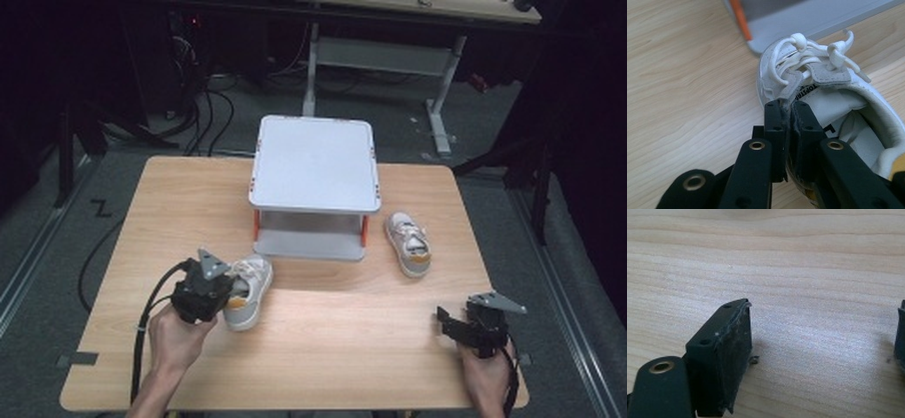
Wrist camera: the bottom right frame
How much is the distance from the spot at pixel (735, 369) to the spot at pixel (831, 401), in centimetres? Around 4.2 cm, point to point.
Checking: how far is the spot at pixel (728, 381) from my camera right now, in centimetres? 7.3 cm.
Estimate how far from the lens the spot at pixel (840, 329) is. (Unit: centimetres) Around 10.8 cm.
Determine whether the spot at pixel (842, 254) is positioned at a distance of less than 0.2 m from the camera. Yes
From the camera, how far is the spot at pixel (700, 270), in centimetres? Looks like 13.2 cm.
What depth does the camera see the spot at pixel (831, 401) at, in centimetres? The spot at pixel (831, 401) sits about 9.5 cm away.
